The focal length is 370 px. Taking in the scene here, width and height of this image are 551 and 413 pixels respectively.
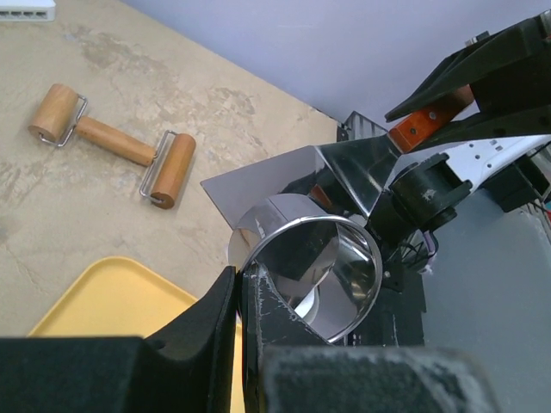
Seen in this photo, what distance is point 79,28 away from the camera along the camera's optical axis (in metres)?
0.531

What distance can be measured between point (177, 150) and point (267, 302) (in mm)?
378

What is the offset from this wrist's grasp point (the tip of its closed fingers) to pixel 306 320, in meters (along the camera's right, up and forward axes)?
(0.025, -0.023, 0.008)

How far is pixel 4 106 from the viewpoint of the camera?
40.3 cm

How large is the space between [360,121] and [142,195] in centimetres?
50.4

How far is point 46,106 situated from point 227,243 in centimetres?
24.8

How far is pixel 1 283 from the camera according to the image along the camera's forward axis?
0.307 metres

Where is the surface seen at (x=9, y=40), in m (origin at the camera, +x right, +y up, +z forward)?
(-0.337, 0.210, 0.457)

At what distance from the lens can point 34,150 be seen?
1.279 ft

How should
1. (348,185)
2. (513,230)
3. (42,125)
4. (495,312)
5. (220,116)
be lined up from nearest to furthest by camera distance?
1. (348,185)
2. (42,125)
3. (220,116)
4. (495,312)
5. (513,230)

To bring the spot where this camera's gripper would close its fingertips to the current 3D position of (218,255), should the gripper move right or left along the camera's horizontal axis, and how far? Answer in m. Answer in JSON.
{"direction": "left", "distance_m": 0.055}

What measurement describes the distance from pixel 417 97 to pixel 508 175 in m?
0.630

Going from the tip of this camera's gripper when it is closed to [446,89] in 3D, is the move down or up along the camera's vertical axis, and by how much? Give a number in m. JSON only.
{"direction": "up", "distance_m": 0.116}

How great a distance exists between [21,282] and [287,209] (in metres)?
0.289

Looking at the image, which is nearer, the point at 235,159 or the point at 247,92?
the point at 235,159

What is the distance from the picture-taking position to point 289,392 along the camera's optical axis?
31 mm

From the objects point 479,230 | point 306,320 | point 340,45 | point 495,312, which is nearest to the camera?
point 306,320

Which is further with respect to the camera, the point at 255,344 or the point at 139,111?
the point at 139,111

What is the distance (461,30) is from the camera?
0.624m

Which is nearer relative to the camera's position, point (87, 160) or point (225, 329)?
point (225, 329)

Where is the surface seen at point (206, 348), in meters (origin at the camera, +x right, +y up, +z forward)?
(-0.014, -0.028, 0.072)

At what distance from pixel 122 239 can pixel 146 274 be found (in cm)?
4.9

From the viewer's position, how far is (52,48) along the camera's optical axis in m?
0.484

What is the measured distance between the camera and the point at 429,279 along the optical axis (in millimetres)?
578

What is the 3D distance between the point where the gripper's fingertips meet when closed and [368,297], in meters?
0.051

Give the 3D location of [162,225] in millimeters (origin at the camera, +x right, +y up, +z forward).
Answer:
(-128, -22, 413)

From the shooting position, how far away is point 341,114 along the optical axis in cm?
77.4
